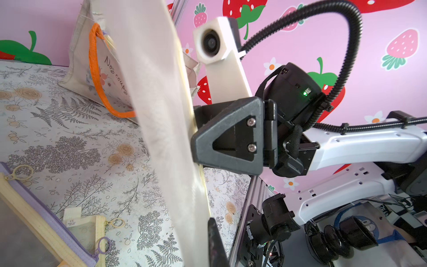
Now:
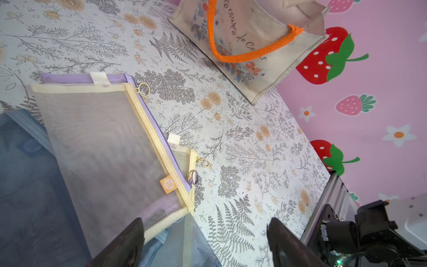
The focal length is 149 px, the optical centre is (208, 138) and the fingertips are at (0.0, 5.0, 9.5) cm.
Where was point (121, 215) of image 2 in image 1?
out of view
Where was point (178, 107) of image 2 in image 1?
[78, 174]
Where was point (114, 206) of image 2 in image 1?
out of view
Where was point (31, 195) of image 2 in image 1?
out of view
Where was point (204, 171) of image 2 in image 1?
[117, 232]
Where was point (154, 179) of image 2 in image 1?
out of view
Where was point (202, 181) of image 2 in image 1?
[116, 244]
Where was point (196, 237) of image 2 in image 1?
out of view
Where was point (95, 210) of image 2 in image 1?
out of view
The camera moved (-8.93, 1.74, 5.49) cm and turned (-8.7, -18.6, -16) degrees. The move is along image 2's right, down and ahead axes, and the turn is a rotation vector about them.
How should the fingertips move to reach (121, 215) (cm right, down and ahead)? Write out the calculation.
Match in image 1: out of view, so can't triangulate
Depth ≈ 18.5 cm
Right of the camera ≈ -10.8 cm
Down from the camera ≈ 8.9 cm
From the fingertips = (right, down, depth) - fingertips = (-10.8, 8.9, 18.5) - (0.0, 5.0, 9.5) = (-10.8, 3.9, 9.0) cm
Between the fingers? no
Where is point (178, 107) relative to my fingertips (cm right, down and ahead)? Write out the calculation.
Match in image 1: (78, 174)
Lens distortion: small
Corrected for the turn = (78, 174) rotated by (8.7, 18.6, 16) degrees = (146, 122)
Disparity in x = 146 - 178 = -32 px
Pixels from centre = 146 - 208 = -62 px
Depth = (focal length · move right - pixels from centre · move ahead) / disparity = (149 · (-8.93) - (-62) · 5.49) / (-32) = (-1330.57 - (-340.38)) / (-32) = -990.19 / (-32) = 30.9 cm
Right of the camera ≈ -6.2 cm
Down from the camera ≈ -6.0 cm
From the fingertips = (right, down, depth) - fingertips = (-6.2, -6.0, 30.9) - (0.0, 5.0, 9.5) = (-6.2, -11.0, 21.4) cm
Between the fingers? no
